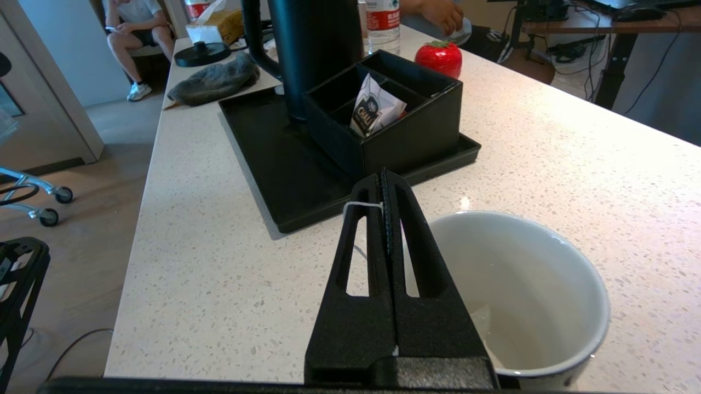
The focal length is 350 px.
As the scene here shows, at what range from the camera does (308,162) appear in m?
0.439

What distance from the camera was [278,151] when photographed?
1.543 ft

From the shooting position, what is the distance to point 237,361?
0.804 feet

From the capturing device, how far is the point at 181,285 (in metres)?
0.306

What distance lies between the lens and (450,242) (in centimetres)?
19.6

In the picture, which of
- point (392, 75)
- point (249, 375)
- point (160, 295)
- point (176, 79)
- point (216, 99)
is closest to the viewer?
point (249, 375)

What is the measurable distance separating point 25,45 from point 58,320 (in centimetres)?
166.6

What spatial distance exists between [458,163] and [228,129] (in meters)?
0.361

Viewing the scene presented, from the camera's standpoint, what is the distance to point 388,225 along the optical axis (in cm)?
10.1

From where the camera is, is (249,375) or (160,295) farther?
(160,295)

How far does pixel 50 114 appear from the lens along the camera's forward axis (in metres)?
2.225

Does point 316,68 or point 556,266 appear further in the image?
point 316,68

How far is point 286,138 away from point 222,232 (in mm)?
185

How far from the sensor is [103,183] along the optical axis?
2.250 metres

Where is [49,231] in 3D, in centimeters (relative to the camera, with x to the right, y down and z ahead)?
(-165.5, 19.6, 191.4)

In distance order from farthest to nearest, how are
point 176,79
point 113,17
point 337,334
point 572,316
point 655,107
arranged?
point 113,17 → point 655,107 → point 176,79 → point 572,316 → point 337,334

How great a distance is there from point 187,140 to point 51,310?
1.475 meters

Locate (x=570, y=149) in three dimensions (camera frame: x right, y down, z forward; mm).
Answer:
(248, -54, 404)

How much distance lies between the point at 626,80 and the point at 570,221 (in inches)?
63.14

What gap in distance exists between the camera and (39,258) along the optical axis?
0.446 m

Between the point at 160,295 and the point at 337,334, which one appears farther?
the point at 160,295

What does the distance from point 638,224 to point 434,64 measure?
1.161ft

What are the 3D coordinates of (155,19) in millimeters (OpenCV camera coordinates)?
(-1811, -1616, 3225)
